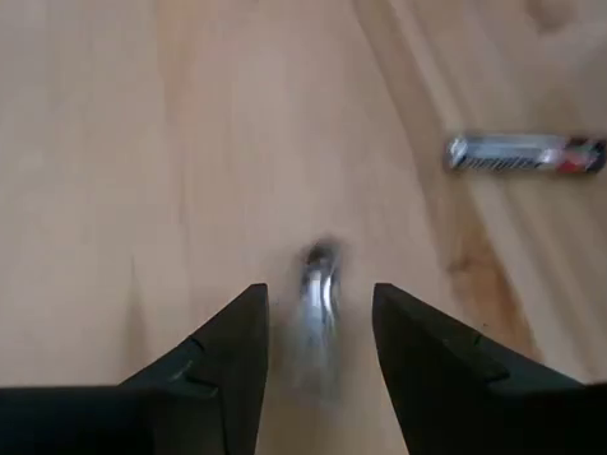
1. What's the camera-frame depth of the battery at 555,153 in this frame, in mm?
roughly 119 mm
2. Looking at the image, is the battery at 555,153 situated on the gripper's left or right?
right
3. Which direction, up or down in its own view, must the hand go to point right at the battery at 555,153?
up
